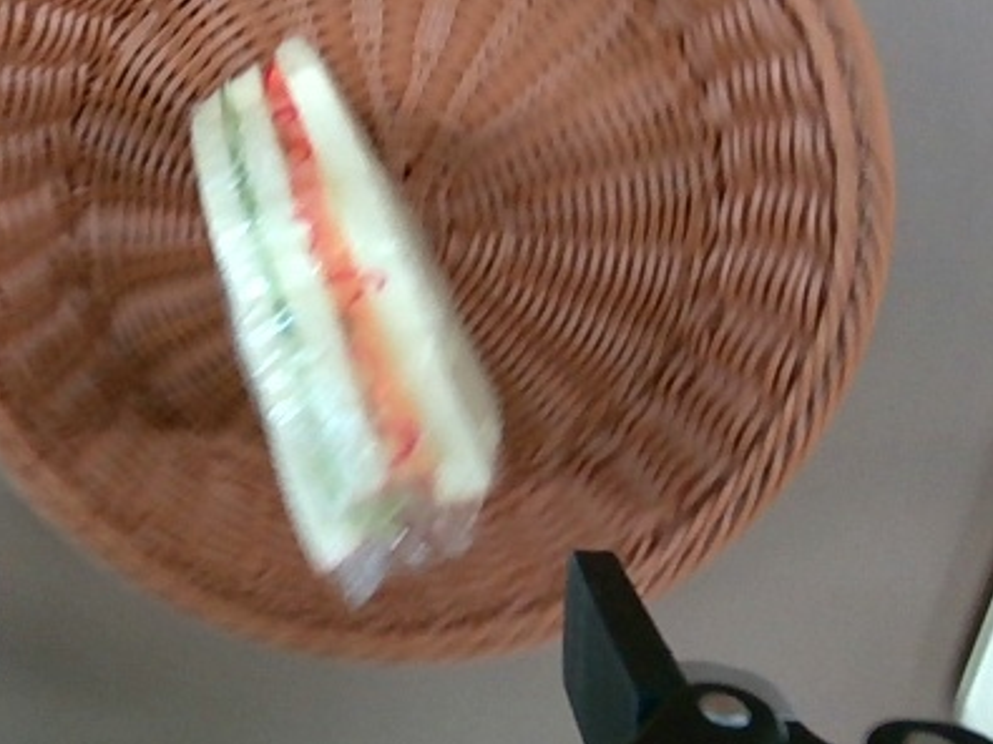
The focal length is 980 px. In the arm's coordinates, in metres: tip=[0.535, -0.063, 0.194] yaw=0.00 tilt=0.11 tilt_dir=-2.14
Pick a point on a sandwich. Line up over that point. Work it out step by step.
Sandwich: pixel (338, 317)
Going straight down, the gripper lands at: (329, 368)
Offset right in the image ≈ 0.001 m
Offset up in the image ≈ 0.010 m
Image right, in the arm's axes = (cos(yaw), sin(yaw)) = (cos(0.00), sin(0.00)) = (1.000, 0.000)
Image up, in the arm's axes = (-sin(yaw), cos(yaw)) = (0.000, 1.000)
Move = offset right × image right + offset up × image up = 0.001 × (1.000, 0.000) + 0.010 × (0.000, 1.000) = (0.001, 0.010) m
New position = tip + move = (0.535, -0.063) + (0.001, 0.010) = (0.536, -0.053) m
Length of the move = √(0.001² + 0.010²) = 0.010 m
Lined up before the move (within 0.02 m)? 0.010 < 0.02, so yes
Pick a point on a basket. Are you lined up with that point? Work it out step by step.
Basket: pixel (657, 139)
Going straight down, the gripper lands at: (329, 368)
Offset right in the image ≈ 0.101 m
Offset up in the image ≈ 0.046 m
Image right, in the arm's axes = (cos(yaw), sin(yaw)) = (cos(0.00), sin(0.00)) = (1.000, 0.000)
Image up, in the arm's axes = (-sin(yaw), cos(yaw)) = (0.000, 1.000)
Move = offset right × image right + offset up × image up = 0.101 × (1.000, 0.000) + 0.046 × (0.000, 1.000) = (0.101, 0.046) m
New position = tip + move = (0.535, -0.063) + (0.101, 0.046) = (0.636, -0.017) m
Length of the move = √(0.101² + 0.046²) = 0.111 m
Lined up (within 0.02 m)? 0.111 ≥ 0.02, so no
